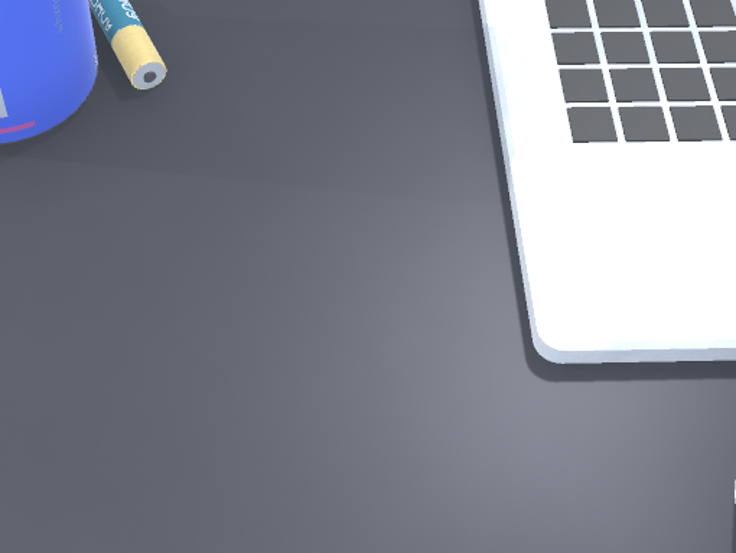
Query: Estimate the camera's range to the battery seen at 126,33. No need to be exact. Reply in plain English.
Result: Maybe 471mm.
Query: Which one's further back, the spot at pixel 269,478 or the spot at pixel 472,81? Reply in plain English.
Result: The spot at pixel 472,81 is further away.
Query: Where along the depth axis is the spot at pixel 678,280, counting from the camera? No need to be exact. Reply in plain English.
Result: It's roughly 425mm from the lens.
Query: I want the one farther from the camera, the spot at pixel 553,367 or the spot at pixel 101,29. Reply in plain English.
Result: The spot at pixel 101,29 is farther.
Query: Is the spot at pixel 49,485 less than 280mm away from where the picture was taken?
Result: no
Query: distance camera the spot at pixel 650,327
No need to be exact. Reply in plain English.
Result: Roughly 414mm.
